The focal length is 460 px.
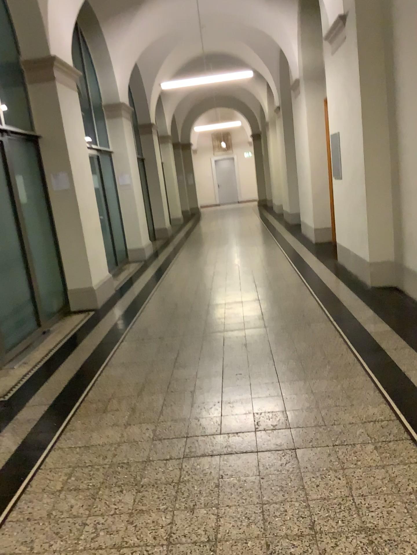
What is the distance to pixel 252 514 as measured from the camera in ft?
6.64

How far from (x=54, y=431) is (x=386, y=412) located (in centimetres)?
202

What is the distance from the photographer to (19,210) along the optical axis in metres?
4.88

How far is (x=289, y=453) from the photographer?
7.93 ft

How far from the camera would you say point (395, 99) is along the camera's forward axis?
463 centimetres

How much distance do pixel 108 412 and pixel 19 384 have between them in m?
1.05

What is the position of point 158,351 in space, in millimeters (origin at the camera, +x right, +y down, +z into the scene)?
(-437, 713, 4125)

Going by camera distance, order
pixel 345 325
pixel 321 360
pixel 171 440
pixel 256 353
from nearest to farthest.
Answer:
1. pixel 171 440
2. pixel 321 360
3. pixel 256 353
4. pixel 345 325

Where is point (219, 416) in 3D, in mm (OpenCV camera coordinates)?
(74, 904, 2881)

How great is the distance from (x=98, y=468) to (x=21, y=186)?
343cm

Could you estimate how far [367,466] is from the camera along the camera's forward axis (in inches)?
88.0

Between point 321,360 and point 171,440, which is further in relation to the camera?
point 321,360

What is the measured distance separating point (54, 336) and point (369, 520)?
371 cm

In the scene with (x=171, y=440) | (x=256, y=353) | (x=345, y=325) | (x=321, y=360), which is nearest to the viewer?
(x=171, y=440)

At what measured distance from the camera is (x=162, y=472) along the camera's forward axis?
2.38 m

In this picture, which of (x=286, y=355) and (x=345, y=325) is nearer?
(x=286, y=355)

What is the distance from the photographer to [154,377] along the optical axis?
358 centimetres

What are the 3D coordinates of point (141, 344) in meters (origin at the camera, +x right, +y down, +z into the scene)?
(-0.62, 0.69, 4.35)

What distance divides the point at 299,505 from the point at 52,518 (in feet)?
3.73

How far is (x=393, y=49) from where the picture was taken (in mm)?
4523

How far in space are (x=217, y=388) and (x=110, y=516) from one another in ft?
4.27

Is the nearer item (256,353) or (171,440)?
(171,440)

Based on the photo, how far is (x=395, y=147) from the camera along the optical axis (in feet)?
15.8
